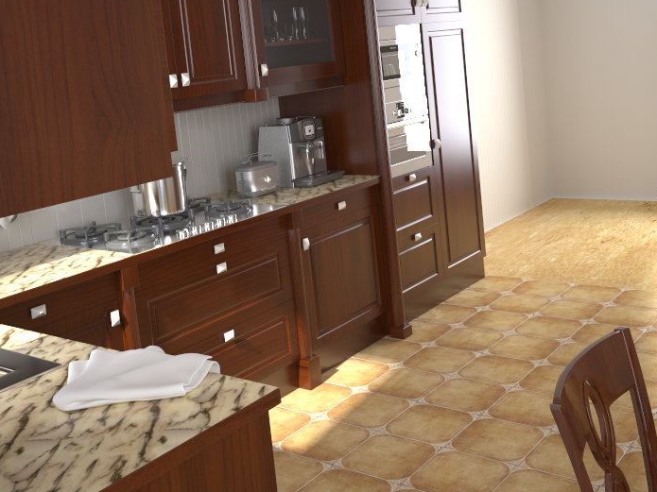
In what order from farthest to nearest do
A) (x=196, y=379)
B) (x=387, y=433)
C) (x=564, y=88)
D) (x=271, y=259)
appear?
(x=564, y=88)
(x=271, y=259)
(x=387, y=433)
(x=196, y=379)

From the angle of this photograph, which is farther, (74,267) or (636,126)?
(636,126)

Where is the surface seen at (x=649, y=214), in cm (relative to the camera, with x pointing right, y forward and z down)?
(238, 621, -23)

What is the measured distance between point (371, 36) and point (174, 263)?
1520 millimetres

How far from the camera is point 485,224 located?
624cm

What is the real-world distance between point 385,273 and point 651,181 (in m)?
3.44

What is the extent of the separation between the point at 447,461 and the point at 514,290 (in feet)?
6.36

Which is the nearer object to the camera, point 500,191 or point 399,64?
point 399,64

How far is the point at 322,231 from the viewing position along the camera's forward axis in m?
3.76

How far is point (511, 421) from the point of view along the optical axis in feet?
10.6

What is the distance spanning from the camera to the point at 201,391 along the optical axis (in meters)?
1.67

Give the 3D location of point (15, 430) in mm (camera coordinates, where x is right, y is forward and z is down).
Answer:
(-572, 1581, 333)

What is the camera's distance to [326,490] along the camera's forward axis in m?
2.89

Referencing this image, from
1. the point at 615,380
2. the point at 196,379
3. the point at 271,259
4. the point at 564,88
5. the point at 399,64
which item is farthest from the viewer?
the point at 564,88

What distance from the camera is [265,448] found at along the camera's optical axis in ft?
5.37

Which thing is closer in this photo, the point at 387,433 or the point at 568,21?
the point at 387,433

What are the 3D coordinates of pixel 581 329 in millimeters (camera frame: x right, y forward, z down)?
(1207, 4077, 390)

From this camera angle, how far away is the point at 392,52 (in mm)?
4136

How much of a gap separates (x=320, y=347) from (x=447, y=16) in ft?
6.49

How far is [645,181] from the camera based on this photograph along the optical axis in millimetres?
6694

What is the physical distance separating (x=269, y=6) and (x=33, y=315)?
170 centimetres

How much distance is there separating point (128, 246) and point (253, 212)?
0.58 meters

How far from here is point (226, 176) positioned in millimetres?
4068
